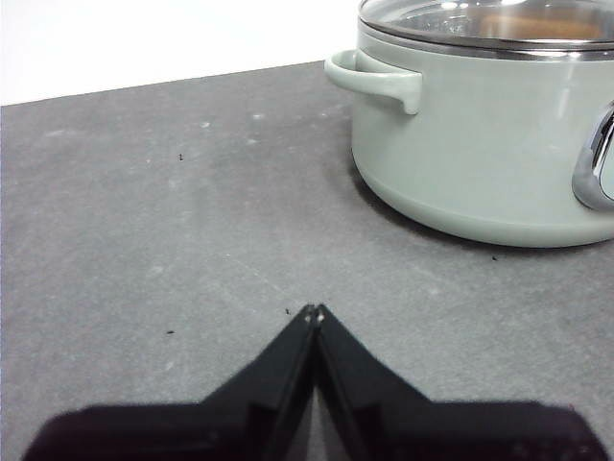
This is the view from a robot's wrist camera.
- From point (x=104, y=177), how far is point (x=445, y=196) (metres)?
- It comes to 0.346 meters.
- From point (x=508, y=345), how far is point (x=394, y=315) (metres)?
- It comes to 0.065 meters.
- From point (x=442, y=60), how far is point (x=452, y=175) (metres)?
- It comes to 0.068 meters.
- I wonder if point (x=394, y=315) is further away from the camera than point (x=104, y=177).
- No
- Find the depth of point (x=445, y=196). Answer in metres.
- Depth: 0.280 meters.
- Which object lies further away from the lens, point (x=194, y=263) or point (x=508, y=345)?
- It's point (x=194, y=263).
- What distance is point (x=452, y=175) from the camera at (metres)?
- The depth is 0.270 meters.
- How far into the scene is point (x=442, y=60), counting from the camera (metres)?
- The camera is 0.238 meters from point (x=442, y=60).
